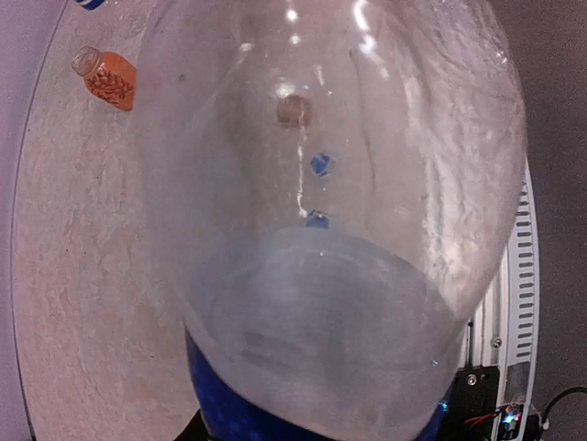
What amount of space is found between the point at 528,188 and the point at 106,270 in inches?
21.02

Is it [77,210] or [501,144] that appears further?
[77,210]

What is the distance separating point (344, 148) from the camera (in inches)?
13.52

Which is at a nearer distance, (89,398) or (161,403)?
(161,403)

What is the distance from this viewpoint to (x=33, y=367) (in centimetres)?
41.9

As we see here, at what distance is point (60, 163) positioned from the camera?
1.457 ft

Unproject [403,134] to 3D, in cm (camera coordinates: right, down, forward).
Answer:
(12.1, -9.6, 33.8)

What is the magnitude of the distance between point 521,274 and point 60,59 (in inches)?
33.81

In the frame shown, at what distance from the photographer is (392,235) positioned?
0.328m

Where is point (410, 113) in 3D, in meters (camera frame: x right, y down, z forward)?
(0.132, -0.122, 0.338)

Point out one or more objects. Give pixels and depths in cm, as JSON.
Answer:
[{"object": "orange juice bottle", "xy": [108, 78], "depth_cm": 34.2}]

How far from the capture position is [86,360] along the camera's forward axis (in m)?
0.387

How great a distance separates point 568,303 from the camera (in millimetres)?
262

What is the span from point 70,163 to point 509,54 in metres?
0.663

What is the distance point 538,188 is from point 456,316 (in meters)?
0.169

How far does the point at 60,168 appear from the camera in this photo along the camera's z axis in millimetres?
443

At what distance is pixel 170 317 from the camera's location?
0.362 m

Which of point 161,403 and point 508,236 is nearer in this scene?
point 508,236
